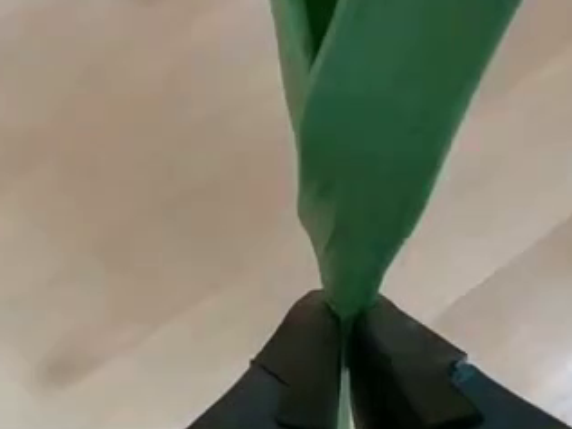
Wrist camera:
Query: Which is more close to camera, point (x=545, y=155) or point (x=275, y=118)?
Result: point (x=275, y=118)
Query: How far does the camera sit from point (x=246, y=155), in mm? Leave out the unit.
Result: 141
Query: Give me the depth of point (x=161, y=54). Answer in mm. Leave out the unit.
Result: 129
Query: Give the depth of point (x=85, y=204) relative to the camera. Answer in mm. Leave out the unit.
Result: 131
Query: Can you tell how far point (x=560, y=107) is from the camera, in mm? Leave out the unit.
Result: 168
